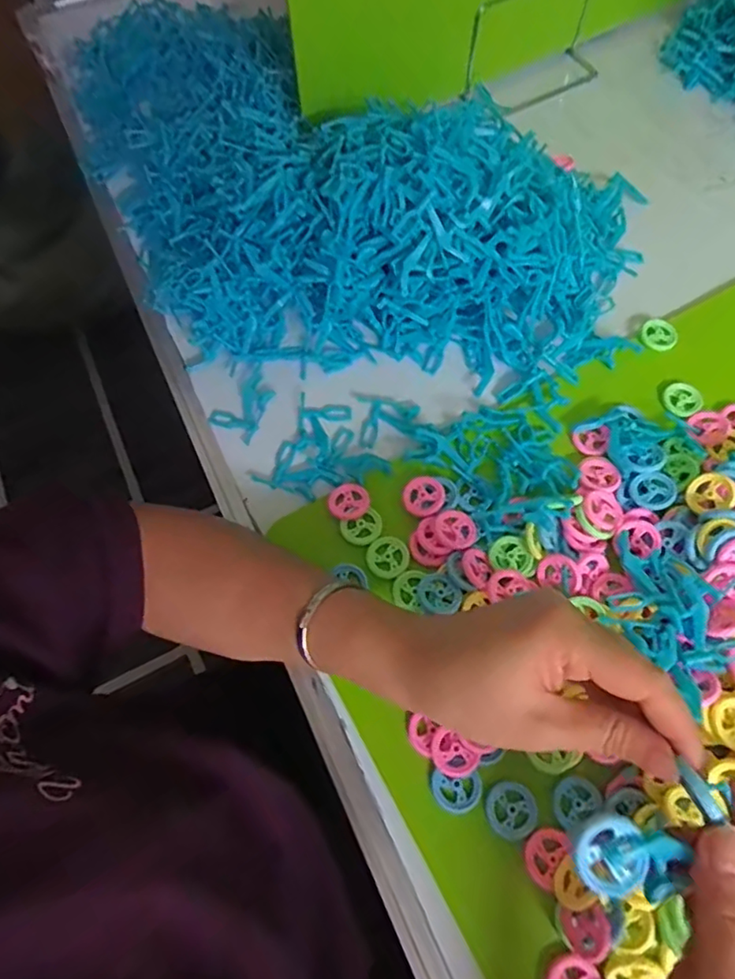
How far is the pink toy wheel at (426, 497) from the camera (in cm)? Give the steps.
Opposite edges: (401, 497), (446, 497)
Real span ≈ 3.2 cm
Span in pixels = 446 - 401 = 45 px
Focal length ≈ 580 px
Distance = focal length * real span / span in pixels = 580 * 3.2 / 45 = 41.2 cm
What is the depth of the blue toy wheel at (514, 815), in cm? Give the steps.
Opposite edges: (511, 781), (511, 843)
Real span ≈ 3.6 cm
Span in pixels = 843 - 781 = 62 px
Distance = focal length * real span / span in pixels = 580 * 3.6 / 62 = 33.7 cm
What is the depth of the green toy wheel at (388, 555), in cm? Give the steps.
Opposite edges: (365, 558), (410, 558)
Real span ≈ 3.2 cm
Span in pixels = 410 - 365 = 45 px
Distance = focal length * real span / span in pixels = 580 * 3.2 / 45 = 41.2 cm
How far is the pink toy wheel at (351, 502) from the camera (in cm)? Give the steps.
Opposite edges: (326, 502), (370, 502)
Real span ≈ 3.2 cm
Span in pixels = 370 - 326 = 44 px
Distance = focal length * real span / span in pixels = 580 * 3.2 / 44 = 42.2 cm
